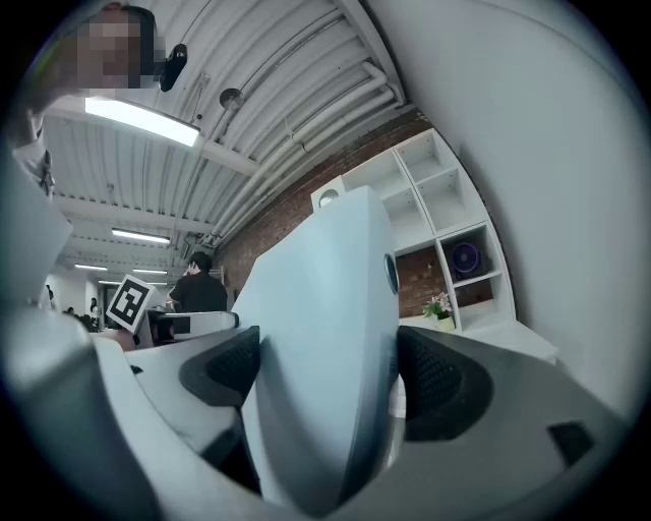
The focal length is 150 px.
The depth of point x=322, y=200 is 115.1 cm.
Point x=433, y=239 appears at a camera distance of 71.8 cm.
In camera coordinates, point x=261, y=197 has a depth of 201.4 cm.
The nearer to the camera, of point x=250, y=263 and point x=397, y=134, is point x=397, y=134.
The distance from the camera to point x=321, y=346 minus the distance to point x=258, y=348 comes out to -2.0 cm.
